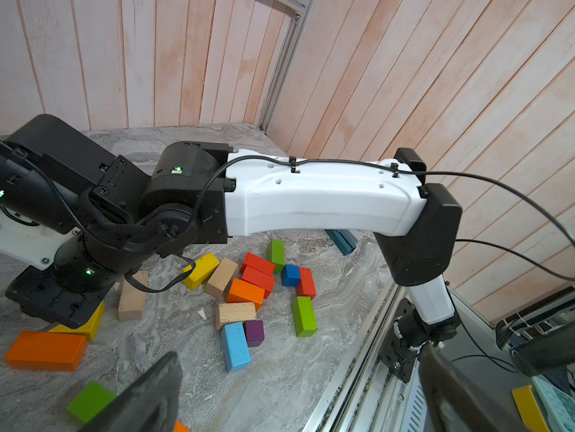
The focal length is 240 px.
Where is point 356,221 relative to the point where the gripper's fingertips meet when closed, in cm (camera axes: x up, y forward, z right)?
(4.7, 13.4, 6.1)

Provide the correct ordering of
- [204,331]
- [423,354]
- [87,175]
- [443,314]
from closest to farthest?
1. [423,354]
2. [87,175]
3. [204,331]
4. [443,314]

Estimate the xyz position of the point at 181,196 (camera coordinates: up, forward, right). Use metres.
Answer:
(0.013, 0.187, -0.079)

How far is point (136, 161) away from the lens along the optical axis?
1.813ft

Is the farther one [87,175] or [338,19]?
[338,19]

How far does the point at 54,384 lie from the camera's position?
0.924ft

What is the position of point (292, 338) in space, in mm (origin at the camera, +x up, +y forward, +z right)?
(-202, 419, 10)

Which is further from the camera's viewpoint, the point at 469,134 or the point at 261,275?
the point at 469,134

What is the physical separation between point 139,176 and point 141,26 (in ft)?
1.597

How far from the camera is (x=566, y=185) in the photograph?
51.8 cm

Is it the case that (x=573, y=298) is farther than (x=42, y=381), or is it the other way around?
(x=573, y=298)

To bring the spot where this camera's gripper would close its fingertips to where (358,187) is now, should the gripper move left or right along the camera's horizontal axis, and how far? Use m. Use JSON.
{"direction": "right", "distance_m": 0.058}

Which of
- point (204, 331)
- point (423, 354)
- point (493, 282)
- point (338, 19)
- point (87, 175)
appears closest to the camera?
point (423, 354)

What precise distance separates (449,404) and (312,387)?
0.368m

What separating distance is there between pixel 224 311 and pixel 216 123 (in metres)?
0.599

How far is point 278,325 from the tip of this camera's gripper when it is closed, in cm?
35.7

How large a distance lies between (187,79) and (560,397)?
112.7 cm

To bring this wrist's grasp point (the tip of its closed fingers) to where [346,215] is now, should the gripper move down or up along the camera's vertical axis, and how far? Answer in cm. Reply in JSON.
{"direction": "up", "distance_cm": 5.3}

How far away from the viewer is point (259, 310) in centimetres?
43.2

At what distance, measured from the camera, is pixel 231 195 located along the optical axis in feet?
0.617

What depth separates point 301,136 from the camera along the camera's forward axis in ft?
2.935

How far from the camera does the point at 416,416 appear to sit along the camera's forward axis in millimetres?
409

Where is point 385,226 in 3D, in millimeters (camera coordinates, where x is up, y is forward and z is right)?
(-11, 237, 99)

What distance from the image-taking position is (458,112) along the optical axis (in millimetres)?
603

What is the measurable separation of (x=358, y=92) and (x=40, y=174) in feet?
2.489

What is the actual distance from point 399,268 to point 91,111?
671mm

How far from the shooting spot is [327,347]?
43.3 centimetres
